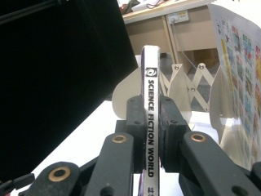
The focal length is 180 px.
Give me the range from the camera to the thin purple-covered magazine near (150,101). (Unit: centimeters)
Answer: 9.3 cm
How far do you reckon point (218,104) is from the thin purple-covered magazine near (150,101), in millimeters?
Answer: 277 mm
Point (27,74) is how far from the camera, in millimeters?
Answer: 1149 mm
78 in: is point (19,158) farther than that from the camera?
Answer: no
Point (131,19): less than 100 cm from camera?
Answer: no
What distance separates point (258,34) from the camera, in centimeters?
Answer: 13.0 cm
